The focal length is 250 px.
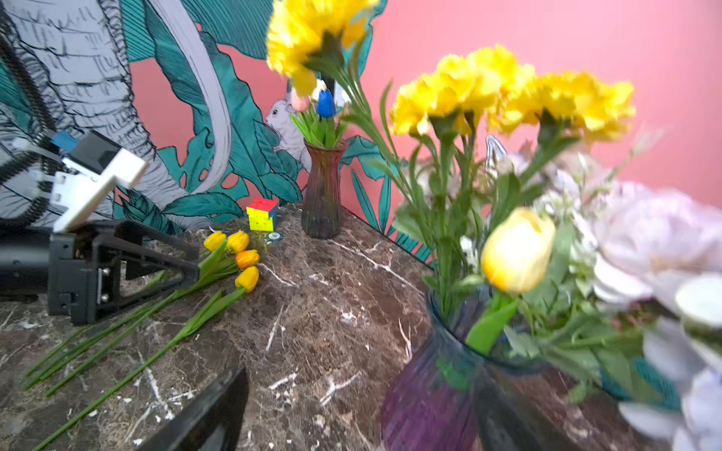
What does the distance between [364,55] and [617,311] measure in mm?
665

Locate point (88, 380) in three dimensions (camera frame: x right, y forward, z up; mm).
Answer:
(-344, 322, -177)

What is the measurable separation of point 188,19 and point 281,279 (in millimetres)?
487

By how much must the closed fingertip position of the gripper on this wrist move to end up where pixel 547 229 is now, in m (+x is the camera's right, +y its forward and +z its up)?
(0.094, 0.030, 0.052)

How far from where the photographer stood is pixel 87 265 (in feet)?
0.662

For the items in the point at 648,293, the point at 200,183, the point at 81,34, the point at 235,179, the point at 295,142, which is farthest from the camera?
the point at 295,142

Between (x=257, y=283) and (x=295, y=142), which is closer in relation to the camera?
(x=257, y=283)

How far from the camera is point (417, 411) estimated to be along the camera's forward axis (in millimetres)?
252

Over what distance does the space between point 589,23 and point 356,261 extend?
51.9cm

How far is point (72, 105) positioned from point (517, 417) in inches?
26.45

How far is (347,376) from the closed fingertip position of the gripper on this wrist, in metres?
0.314

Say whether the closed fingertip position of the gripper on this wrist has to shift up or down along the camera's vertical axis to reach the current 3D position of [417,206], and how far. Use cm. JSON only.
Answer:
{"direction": "up", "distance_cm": 6.9}

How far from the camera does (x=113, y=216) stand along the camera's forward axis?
524 millimetres

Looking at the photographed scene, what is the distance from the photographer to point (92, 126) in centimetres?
44.6

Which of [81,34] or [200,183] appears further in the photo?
[200,183]

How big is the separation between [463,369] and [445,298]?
0.056 metres

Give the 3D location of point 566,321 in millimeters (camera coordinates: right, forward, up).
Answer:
(128, 154, -51)

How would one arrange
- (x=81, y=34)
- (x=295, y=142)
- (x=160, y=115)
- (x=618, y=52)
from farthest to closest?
(x=295, y=142) → (x=160, y=115) → (x=81, y=34) → (x=618, y=52)

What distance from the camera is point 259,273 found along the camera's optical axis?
514 millimetres

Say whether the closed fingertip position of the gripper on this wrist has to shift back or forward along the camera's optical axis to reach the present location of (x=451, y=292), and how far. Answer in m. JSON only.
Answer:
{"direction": "forward", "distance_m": 0.108}

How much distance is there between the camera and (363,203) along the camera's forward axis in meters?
0.758

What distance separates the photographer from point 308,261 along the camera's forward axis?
22.02 inches

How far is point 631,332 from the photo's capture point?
134mm

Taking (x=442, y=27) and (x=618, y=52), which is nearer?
(x=618, y=52)

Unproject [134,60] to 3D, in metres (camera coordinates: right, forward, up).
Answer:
(-0.393, 0.445, 0.282)

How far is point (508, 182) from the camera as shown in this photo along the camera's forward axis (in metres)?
0.182

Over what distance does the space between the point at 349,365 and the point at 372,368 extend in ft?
0.112
